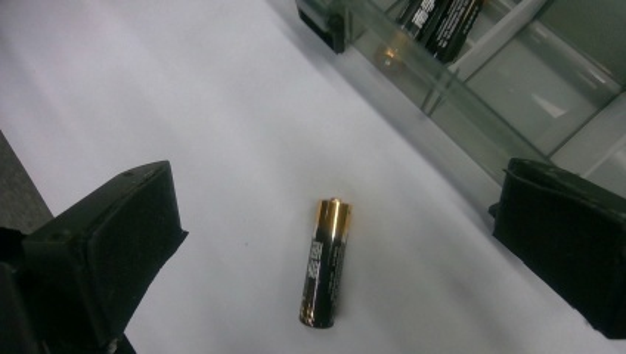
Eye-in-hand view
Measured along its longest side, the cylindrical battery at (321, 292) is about 0.050 m.
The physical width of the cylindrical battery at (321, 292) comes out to 0.013 m.
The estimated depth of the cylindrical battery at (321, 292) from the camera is 0.122 m.
